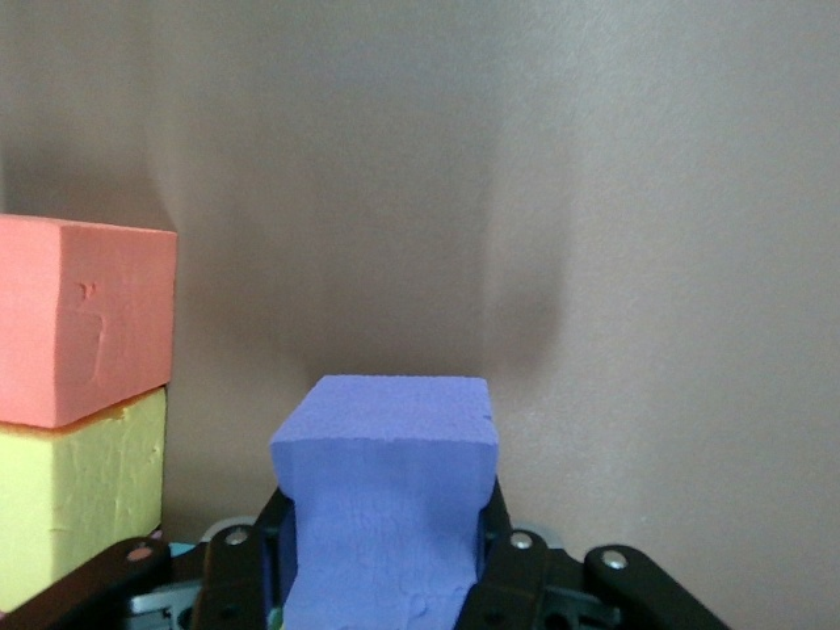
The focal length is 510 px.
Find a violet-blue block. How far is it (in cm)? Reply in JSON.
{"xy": [386, 460], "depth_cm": 12.8}
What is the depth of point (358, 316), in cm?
19.6
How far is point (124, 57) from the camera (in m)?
0.19
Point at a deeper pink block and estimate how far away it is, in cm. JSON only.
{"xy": [85, 288], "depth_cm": 15.5}
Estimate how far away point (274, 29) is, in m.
0.18
